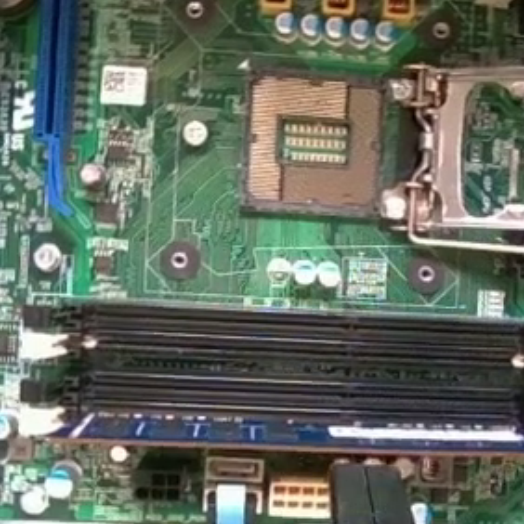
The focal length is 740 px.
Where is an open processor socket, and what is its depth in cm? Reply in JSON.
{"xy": [313, 142], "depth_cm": 22.1}
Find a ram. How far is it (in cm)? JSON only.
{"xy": [313, 433], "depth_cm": 20.5}
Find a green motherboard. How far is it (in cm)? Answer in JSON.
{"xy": [184, 235], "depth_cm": 22.0}
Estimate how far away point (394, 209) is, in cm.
22.3
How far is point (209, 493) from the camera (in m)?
0.21
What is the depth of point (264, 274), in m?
0.22
